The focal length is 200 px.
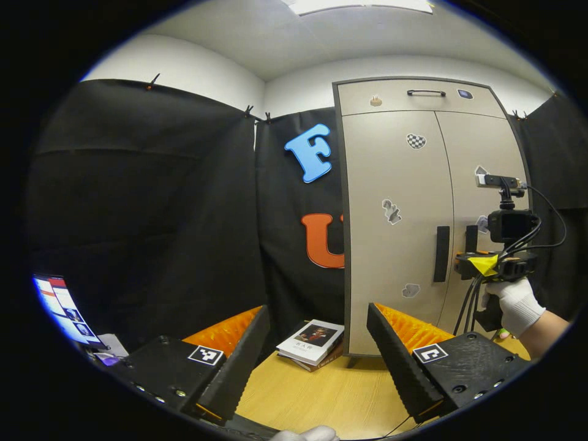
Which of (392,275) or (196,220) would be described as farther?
(196,220)

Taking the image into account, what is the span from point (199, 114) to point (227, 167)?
337mm

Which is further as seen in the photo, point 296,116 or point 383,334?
point 296,116

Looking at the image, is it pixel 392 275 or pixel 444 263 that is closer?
pixel 444 263

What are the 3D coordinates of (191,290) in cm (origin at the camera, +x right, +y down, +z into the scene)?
(-44.3, 32.7, 69.9)

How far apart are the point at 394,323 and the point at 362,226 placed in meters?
0.34

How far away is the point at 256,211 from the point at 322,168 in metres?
0.43

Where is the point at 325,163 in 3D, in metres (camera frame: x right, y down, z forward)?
(0.149, -0.320, 0.915)

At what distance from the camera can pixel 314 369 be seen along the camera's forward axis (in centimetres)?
50.6

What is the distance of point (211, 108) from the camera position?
2.409 ft

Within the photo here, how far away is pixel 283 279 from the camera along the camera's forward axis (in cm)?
101.8

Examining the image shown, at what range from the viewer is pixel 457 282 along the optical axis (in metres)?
0.33

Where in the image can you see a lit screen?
(64, 309)

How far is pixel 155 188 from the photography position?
0.61 meters

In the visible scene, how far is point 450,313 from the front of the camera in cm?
33.7

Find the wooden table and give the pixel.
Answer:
(323, 398)

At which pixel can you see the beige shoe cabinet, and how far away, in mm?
[403,184], 382 mm

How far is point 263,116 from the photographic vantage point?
3.709ft

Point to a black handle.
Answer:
(426,94)

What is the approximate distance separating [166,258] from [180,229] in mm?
149

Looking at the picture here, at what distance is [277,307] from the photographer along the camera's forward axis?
1.04 meters
